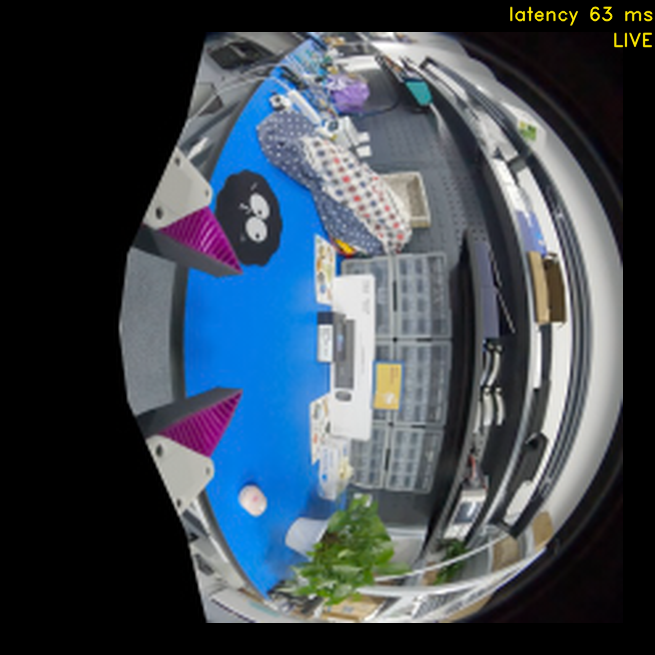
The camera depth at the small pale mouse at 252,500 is 33 cm.
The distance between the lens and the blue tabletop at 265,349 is 46 cm.
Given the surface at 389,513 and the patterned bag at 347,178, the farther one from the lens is the surface at 389,513.
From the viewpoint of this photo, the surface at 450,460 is 73 cm away.
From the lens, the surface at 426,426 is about 67 cm away.
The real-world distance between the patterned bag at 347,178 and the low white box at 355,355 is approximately 55 cm.
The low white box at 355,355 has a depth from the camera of 72 cm.
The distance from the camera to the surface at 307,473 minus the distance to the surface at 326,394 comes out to -12 cm.
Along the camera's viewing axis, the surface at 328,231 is 71 cm out.
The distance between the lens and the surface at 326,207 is 65 cm.
